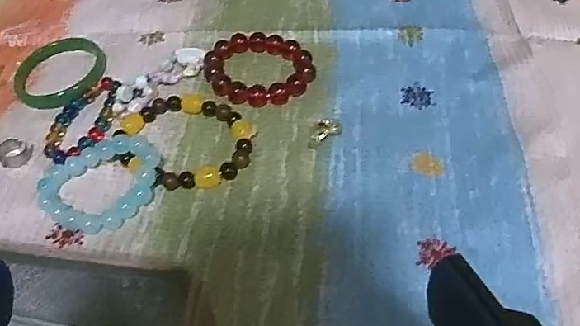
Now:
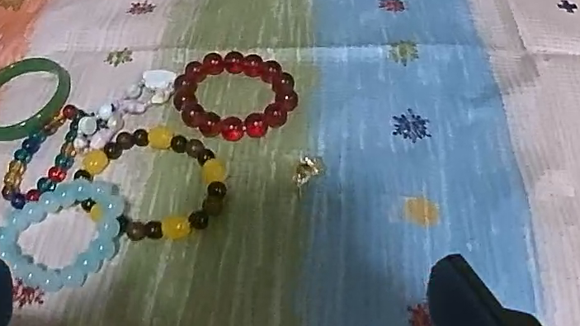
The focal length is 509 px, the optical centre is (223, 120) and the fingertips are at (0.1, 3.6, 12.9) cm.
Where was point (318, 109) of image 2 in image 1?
[335, 81]
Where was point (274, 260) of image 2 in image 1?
[297, 204]
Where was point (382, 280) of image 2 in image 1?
[394, 220]
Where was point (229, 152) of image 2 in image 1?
[255, 116]
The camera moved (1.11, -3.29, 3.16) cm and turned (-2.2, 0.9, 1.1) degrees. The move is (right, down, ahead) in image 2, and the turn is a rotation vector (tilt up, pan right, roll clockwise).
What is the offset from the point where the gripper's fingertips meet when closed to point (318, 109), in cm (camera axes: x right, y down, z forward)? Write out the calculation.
Match in image 1: (335, 81)
Lens distortion: small
Corrected for the turn = (335, 81) rotated by (2.2, -0.9, -1.1) degrees = (326, 59)
Disparity in y = 59 - 109 = -50 px
Pixels from centre = 59 - 120 = -61 px
Depth = (focal length · move down - pixels from centre · move ahead) / disparity = (509 · (-3.29) - (-61) · 3.16) / (-50) = (-1674.61 - (-192.76)) / (-50) = -1481.85 / (-50) = 29.6 cm
Right of the camera = (x - centre x) · depth / focal length = (318 - 223) · 29.6 / 509 = 5.5 cm
Down from the camera = (y - centre y) · depth / focal length = (109 - 120) · 29.6 / 509 = -0.6 cm
From the fingertips = (right, down, depth) - fingertips = (5.5, -0.6, 29.6) - (0.1, 3.6, 12.9) = (5.4, -4.2, 16.7) cm
Between the fingers? no
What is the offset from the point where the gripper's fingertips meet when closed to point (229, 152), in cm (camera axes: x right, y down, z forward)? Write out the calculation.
Match in image 1: (255, 116)
Lens distortion: small
Corrected for the turn = (255, 116) rotated by (2.2, -0.9, -1.1) degrees = (247, 96)
Disparity in y = 96 - 152 = -56 px
Pixels from centre = 96 - 120 = -24 px
Depth = (focal length · move down - pixels from centre · move ahead) / disparity = (509 · (-3.29) - (-24) · 3.16) / (-56) = (-1674.61 - (-75.84)) / (-56) = -1598.77 / (-56) = 28.5 cm
Right of the camera = (x - centre x) · depth / focal length = (229 - 223) · 28.5 / 509 = 0.3 cm
Down from the camera = (y - centre y) · depth / focal length = (152 - 120) · 28.5 / 509 = 1.8 cm
From the fingertips = (right, down, depth) - fingertips = (0.3, 1.8, 28.5) - (0.1, 3.6, 12.9) = (0.2, -1.8, 15.6) cm
Between the fingers? no
